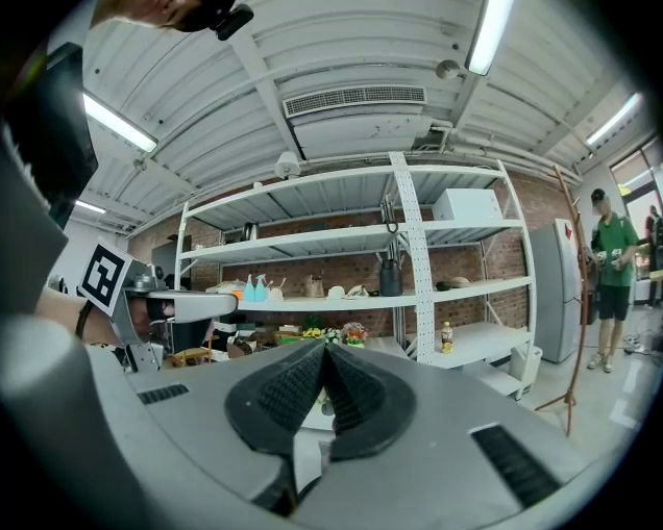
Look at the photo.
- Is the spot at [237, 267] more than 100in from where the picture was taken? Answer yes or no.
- No.
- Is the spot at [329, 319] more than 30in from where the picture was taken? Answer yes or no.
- Yes.
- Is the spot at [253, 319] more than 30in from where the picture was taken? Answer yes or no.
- Yes.
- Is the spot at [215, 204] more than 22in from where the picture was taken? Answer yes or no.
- Yes.
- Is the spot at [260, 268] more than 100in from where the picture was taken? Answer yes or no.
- No.
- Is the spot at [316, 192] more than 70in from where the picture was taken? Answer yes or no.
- No.
